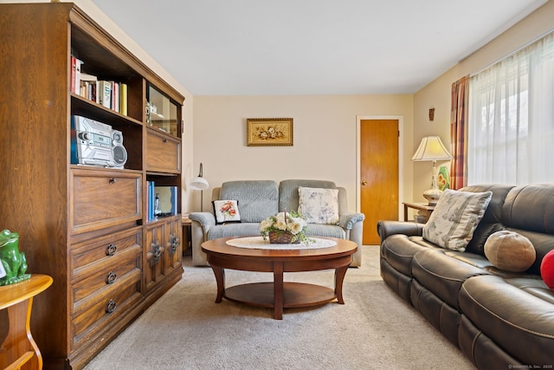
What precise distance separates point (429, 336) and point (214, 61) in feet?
10.6

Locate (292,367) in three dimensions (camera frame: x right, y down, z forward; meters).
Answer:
(0.08, 0.92, 1.68)

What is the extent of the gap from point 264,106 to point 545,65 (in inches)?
133

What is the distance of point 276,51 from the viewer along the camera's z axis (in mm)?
3414

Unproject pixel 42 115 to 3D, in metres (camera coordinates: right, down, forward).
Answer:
(-1.11, -0.33, 1.57)

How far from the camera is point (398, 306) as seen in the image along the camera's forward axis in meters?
2.54

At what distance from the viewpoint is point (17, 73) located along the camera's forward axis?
1583 mm

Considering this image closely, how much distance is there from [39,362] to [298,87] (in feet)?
13.5

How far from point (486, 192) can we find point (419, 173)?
2.39 metres

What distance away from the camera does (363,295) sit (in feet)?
9.26

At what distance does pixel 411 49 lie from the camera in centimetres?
339

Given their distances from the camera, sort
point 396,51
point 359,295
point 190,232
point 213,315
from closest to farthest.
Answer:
point 213,315 → point 359,295 → point 396,51 → point 190,232

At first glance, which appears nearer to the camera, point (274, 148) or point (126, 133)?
point (126, 133)

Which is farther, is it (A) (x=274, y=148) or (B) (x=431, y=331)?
(A) (x=274, y=148)

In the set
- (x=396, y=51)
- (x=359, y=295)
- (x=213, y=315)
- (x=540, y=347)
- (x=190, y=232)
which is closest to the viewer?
(x=540, y=347)

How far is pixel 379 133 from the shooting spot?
506cm

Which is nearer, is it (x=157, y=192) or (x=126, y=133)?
(x=126, y=133)

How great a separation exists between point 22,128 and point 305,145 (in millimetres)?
3848

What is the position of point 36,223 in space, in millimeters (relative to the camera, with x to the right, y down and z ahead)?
(-1138, 184, 1579)

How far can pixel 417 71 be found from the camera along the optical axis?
4.05 metres

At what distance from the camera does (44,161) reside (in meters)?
1.57

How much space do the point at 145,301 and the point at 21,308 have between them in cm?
115

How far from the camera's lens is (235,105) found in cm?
506
